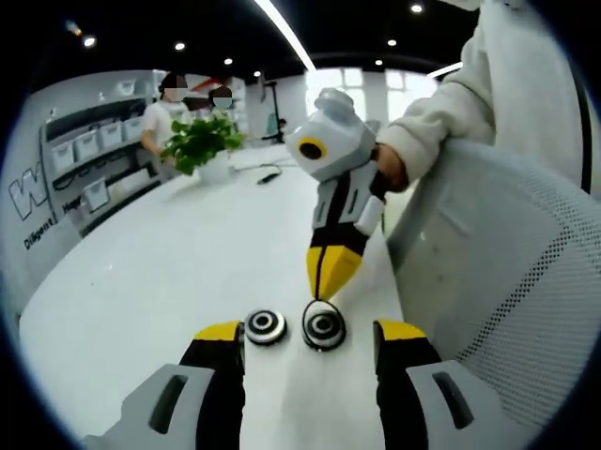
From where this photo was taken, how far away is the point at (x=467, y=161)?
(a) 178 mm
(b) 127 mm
(a) 178 mm
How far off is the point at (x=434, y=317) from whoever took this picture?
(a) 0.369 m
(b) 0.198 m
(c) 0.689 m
(b) 0.198 m
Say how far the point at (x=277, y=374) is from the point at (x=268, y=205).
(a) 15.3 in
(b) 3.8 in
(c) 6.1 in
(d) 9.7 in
(a) 15.3 in
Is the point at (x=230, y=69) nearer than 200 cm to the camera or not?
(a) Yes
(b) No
(b) No
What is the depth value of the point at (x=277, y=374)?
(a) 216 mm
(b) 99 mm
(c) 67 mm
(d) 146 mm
(d) 146 mm
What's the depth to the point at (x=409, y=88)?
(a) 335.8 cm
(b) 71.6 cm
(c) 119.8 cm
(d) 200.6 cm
(a) 335.8 cm
